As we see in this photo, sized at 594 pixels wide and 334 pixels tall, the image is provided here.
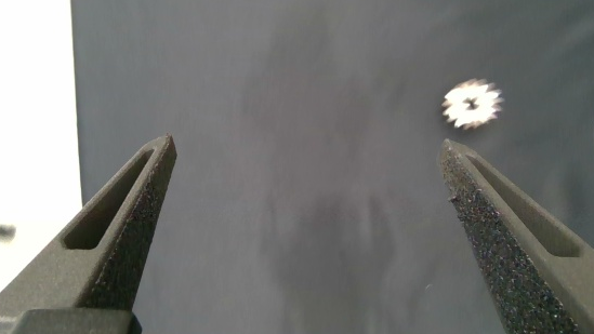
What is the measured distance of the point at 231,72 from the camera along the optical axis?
0.375m

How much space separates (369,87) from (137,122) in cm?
25.4

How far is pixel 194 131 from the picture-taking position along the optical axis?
1.232 ft

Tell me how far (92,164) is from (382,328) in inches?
13.89

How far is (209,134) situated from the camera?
0.374m

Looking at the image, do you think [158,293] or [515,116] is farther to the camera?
[158,293]

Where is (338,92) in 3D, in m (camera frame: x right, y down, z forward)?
(0.042, -0.077, 0.362)

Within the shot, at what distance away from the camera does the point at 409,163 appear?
35.0 cm

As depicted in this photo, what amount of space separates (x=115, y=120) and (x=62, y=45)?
119 mm

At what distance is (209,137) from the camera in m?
0.374

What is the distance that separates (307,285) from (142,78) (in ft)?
0.947

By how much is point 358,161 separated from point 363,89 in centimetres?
7.4

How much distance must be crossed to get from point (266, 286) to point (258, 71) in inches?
8.85

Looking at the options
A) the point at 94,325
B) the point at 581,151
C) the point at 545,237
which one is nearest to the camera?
the point at 94,325

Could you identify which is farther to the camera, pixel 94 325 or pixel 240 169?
pixel 240 169

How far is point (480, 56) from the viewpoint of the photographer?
349 mm

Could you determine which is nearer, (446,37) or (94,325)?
(94,325)

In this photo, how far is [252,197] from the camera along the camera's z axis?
0.365 meters

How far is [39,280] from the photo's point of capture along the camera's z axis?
66 millimetres

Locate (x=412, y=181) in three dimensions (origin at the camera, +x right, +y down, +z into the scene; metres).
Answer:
(0.112, 0.014, 0.349)

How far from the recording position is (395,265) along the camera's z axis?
347 millimetres

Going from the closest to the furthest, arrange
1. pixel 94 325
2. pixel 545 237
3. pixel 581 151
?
pixel 94 325
pixel 545 237
pixel 581 151

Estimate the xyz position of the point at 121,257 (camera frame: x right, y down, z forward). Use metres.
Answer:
(-0.040, 0.021, 0.079)
